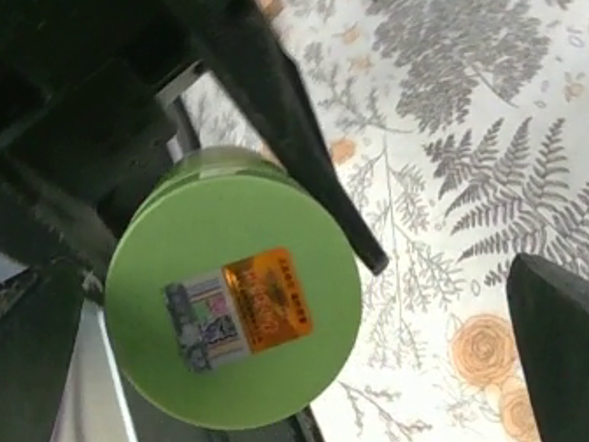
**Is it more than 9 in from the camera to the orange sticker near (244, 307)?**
Nope

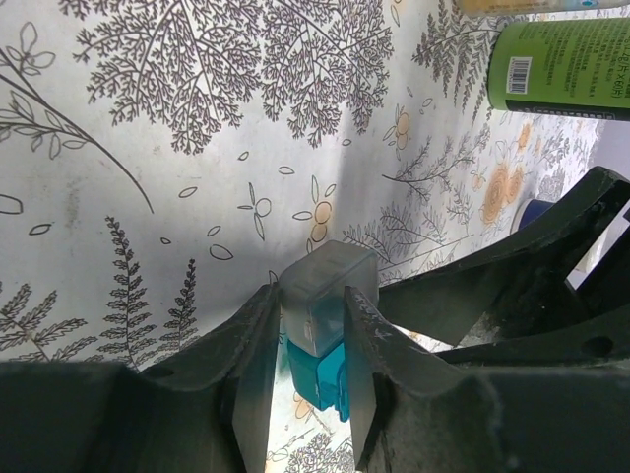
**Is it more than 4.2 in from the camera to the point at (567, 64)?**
Yep

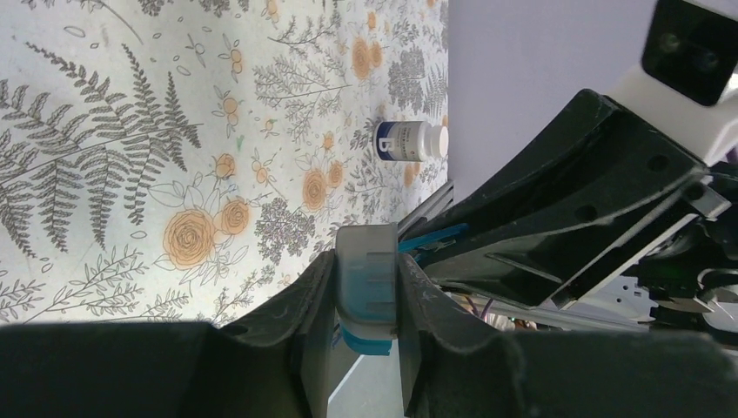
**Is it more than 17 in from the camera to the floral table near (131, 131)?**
Nope

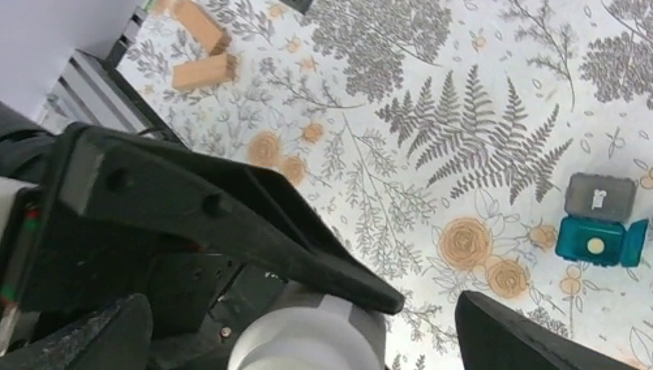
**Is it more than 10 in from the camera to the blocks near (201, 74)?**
Yep

